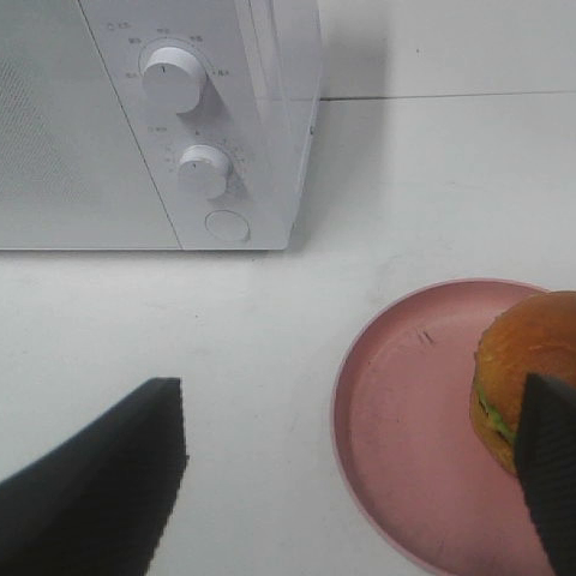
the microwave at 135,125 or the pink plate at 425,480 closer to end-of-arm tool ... The pink plate
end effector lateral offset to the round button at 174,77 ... Left 4.0 inches
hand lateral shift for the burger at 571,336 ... Right 4.9 inches
